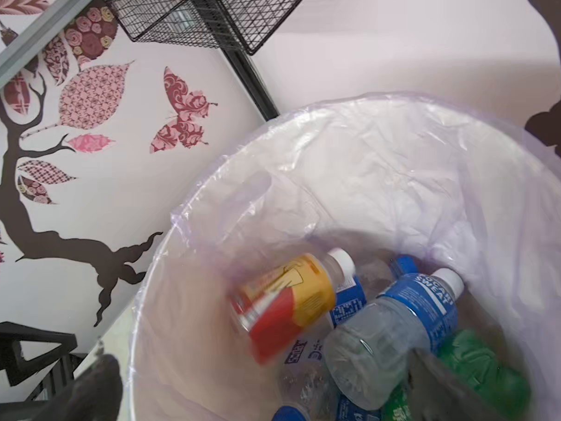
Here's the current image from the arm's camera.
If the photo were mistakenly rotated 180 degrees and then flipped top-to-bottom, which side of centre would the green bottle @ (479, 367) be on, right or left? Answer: left
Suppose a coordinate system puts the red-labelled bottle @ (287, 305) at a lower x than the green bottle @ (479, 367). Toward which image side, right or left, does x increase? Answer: right
